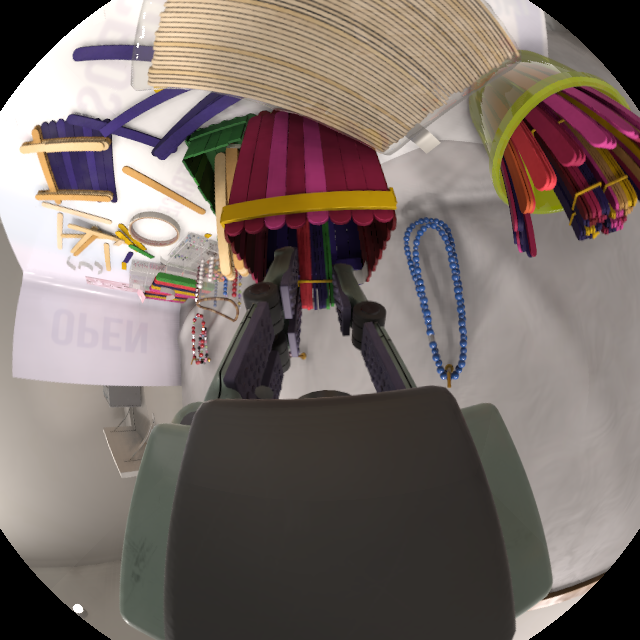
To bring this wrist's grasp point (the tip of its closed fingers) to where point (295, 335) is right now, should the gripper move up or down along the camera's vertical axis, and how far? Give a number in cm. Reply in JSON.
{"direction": "down", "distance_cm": 2.4}

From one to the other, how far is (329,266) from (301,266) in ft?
0.056

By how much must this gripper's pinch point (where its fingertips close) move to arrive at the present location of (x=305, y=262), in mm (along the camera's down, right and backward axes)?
(-19, -7, -6)

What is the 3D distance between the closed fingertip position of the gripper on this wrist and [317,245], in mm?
31

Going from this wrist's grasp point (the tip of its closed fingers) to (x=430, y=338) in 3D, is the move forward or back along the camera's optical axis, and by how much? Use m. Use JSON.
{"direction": "forward", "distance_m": 0.052}

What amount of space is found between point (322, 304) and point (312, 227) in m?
0.050

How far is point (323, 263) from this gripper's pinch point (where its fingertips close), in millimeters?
19

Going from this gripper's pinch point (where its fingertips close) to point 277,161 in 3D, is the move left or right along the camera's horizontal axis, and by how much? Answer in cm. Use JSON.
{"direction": "left", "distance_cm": 2.1}

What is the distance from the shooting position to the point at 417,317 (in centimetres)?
24.0

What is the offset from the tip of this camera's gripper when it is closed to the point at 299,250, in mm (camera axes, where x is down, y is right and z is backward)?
(-27, -11, -6)

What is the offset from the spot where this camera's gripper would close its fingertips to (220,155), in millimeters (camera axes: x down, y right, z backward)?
(-119, -80, -11)

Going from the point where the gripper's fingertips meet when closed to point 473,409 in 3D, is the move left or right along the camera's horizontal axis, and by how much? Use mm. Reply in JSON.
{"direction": "right", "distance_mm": 36}

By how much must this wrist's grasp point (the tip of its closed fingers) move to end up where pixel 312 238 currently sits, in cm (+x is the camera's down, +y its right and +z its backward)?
(-3.5, -0.3, -0.6)

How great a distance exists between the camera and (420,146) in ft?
0.482

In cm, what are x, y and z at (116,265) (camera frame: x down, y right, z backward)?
(-9.7, -36.2, -28.8)

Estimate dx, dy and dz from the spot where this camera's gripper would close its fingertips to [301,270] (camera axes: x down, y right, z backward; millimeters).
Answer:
(-14, -9, -6)

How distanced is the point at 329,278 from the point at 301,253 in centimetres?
2.3

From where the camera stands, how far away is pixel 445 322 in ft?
0.718

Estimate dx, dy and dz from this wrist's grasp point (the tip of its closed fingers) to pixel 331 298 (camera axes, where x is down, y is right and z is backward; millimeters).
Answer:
(3, 9, -4)

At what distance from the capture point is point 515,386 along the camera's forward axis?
16.7cm
